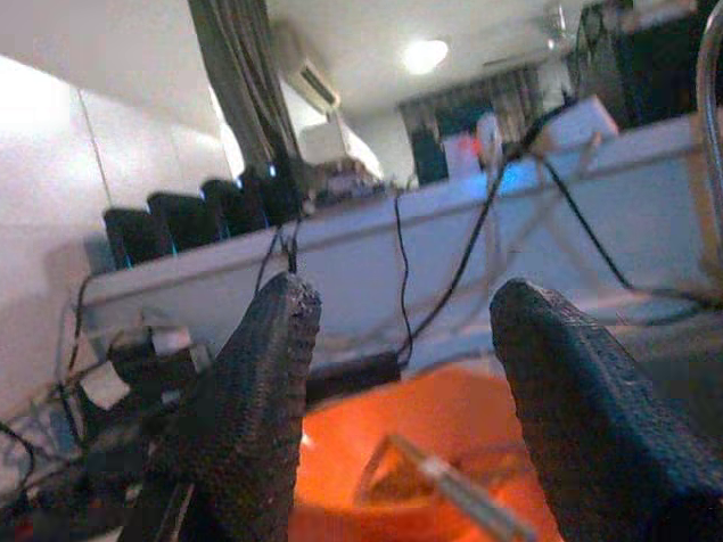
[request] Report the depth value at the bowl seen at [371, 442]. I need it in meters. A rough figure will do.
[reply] 0.37 m
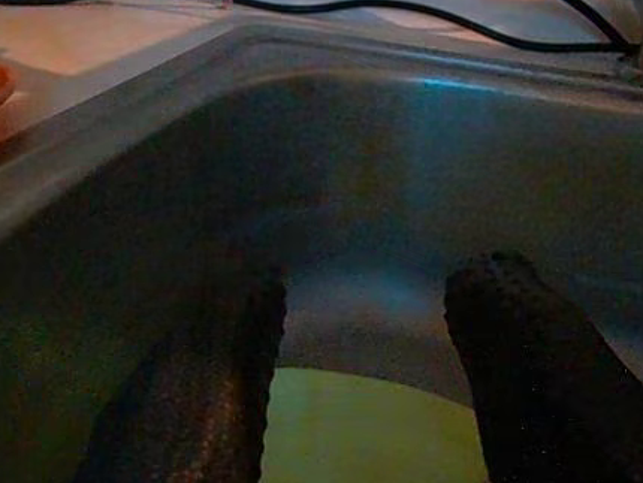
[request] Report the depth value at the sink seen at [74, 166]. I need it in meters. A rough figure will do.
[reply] 0.22 m
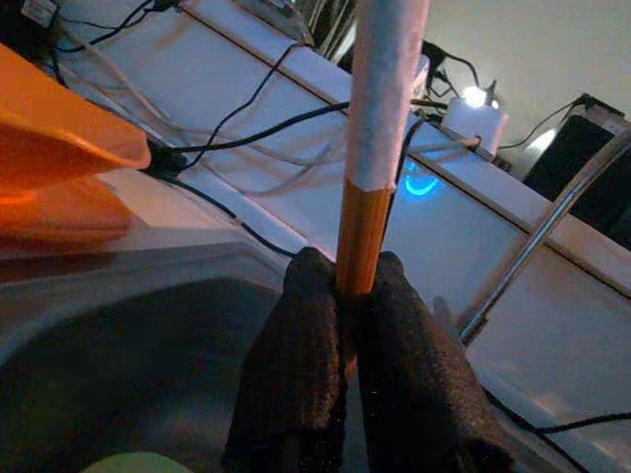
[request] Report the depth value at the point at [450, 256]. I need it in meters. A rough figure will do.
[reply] 0.46 m
